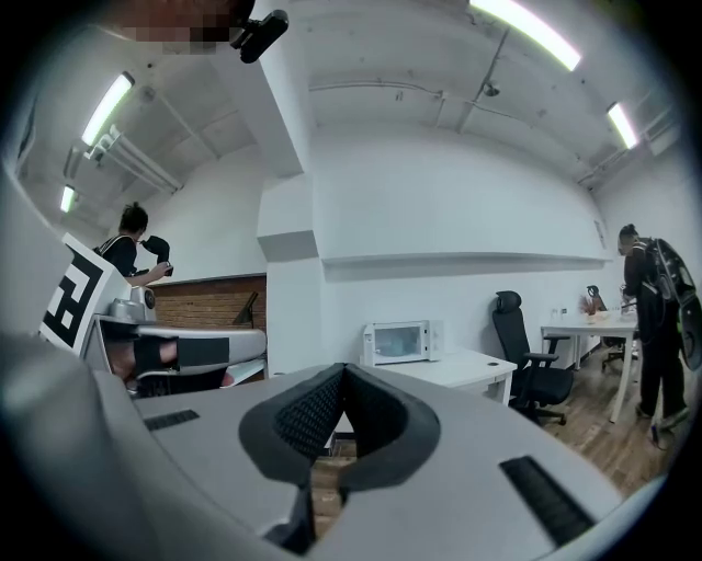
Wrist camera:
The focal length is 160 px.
- point <423, 216> distance from lens: 116 centimeters
- range to point <265, 282>: 130 centimeters
- d(point <343, 273>, point <423, 216>): 76 centimeters
- depth to point <414, 259>: 126 centimeters
- point <343, 273> depth: 128 centimeters
